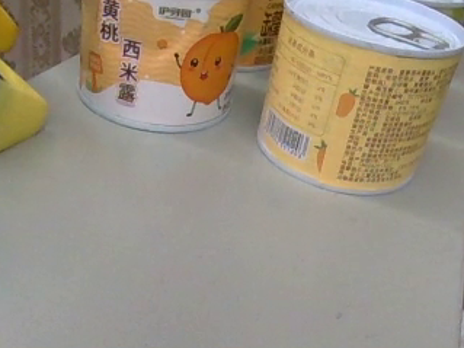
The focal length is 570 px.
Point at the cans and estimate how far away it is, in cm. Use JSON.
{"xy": [358, 89], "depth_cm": 20.9}
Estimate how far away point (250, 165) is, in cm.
24.2
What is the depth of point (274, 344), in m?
0.165
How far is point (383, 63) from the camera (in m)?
0.202
